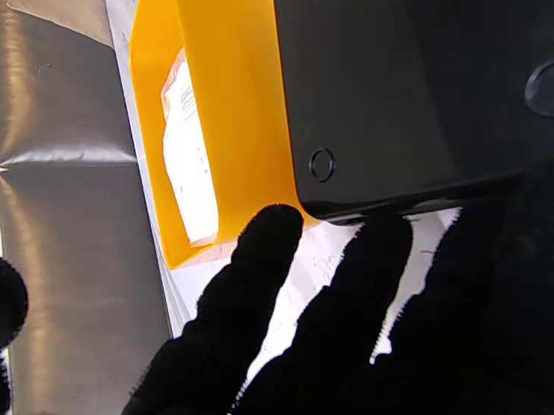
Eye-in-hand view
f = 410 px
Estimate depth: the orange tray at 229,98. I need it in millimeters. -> 186 mm.
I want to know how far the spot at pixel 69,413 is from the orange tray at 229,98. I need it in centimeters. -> 43.2 cm.
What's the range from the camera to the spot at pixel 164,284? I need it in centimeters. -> 52.5 cm.
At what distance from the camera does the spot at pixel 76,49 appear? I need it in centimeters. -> 61.7 cm.
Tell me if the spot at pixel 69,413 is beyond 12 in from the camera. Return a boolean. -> True
